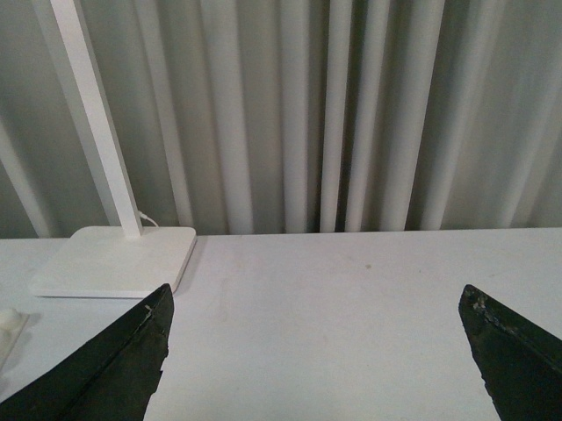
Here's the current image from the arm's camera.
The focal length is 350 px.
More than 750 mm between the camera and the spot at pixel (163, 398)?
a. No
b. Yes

a. No

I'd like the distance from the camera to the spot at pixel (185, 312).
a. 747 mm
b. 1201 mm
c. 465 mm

c. 465 mm

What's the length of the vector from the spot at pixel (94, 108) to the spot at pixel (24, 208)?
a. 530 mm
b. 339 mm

b. 339 mm

